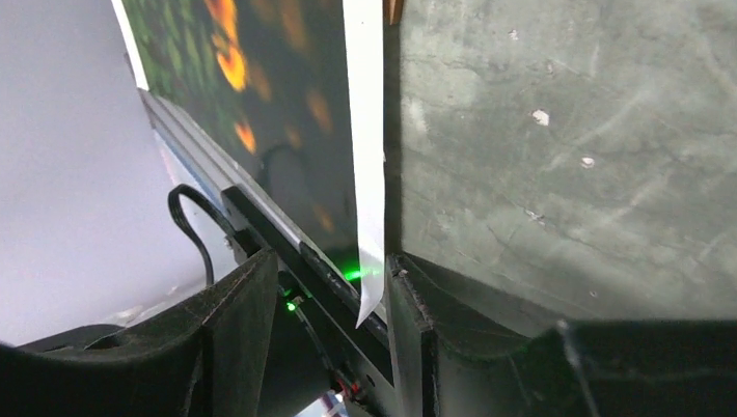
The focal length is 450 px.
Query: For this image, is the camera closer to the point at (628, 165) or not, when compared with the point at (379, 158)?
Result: yep
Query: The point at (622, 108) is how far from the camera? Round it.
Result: That's 7 cm.
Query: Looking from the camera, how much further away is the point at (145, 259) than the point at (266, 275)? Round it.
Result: Roughly 38 cm.
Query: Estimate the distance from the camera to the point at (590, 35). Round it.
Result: The depth is 7 cm.
